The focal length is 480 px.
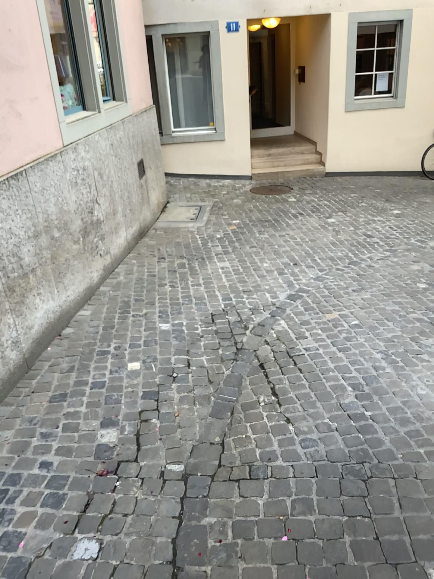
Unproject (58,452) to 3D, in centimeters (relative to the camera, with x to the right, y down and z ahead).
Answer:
(-77, 82, 236)

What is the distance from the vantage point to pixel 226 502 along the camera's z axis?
2027mm

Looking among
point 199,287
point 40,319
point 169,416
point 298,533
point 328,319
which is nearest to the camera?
point 298,533

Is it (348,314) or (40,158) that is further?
(348,314)

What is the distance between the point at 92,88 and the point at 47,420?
3.50 metres

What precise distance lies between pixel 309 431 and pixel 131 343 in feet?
4.93

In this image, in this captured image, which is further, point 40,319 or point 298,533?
point 40,319

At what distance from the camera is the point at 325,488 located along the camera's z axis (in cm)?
205

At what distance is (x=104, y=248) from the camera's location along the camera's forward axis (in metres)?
4.63

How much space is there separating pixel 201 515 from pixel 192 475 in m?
0.25

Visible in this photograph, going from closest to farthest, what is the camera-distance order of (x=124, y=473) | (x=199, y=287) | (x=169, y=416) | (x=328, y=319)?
(x=124, y=473) < (x=169, y=416) < (x=328, y=319) < (x=199, y=287)

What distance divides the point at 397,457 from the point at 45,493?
1.57 m

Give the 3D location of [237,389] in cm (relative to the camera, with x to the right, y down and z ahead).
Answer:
(13, 63, 287)

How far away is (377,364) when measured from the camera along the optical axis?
2996mm

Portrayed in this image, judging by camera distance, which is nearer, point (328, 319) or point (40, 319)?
point (40, 319)

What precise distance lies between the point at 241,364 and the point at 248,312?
82 cm

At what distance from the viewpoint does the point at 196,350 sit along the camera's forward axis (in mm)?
3330

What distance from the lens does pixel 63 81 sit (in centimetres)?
433

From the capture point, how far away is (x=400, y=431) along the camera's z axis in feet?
7.72

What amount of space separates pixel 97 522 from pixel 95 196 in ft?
10.3

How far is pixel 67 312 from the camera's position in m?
3.69

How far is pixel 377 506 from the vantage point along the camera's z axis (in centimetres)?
193

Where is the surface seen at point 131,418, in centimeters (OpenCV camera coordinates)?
(-46, 73, 262)
